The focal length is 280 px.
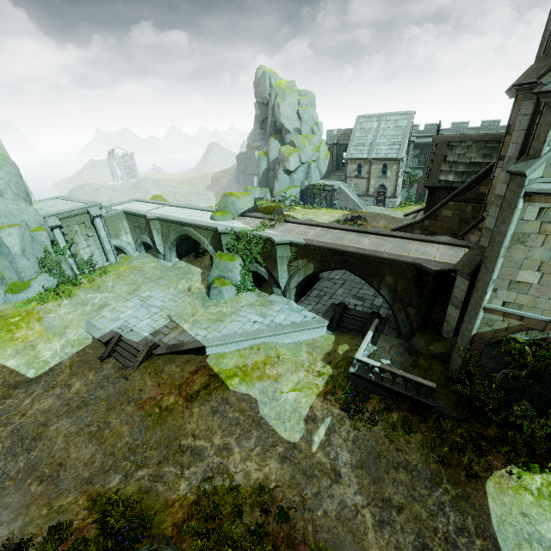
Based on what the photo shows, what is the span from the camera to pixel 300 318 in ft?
61.7

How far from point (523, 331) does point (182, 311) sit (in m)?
19.2

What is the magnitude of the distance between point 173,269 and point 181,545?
2101cm

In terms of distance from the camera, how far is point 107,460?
42.0 feet

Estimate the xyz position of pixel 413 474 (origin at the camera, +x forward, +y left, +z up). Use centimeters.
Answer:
(1107, -555, -801)

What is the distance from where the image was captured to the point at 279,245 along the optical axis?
18469 millimetres

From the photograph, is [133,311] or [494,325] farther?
[133,311]

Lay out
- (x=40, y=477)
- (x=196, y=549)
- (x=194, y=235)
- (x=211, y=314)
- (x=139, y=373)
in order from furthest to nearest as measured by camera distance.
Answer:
(x=194, y=235), (x=211, y=314), (x=139, y=373), (x=40, y=477), (x=196, y=549)

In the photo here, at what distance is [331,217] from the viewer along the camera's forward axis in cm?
4231

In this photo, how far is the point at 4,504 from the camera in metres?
11.2

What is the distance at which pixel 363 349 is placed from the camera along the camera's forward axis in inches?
574

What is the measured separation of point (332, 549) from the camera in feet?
31.3

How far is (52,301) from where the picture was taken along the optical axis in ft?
67.6

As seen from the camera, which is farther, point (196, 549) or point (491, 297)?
point (491, 297)

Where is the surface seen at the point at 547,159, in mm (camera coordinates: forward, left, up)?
(8508, -8388, 3576)

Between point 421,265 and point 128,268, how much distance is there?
25751 millimetres

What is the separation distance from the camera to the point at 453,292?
1359 centimetres

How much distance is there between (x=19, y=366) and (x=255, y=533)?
16773 mm

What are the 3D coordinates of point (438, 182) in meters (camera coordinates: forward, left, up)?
(19.38, -11.47, 6.51)

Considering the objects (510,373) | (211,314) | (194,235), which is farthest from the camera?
(194,235)

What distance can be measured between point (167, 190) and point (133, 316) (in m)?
67.9

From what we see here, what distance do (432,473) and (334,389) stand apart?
17.1 feet

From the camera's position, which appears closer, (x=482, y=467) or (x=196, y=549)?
(x=196, y=549)
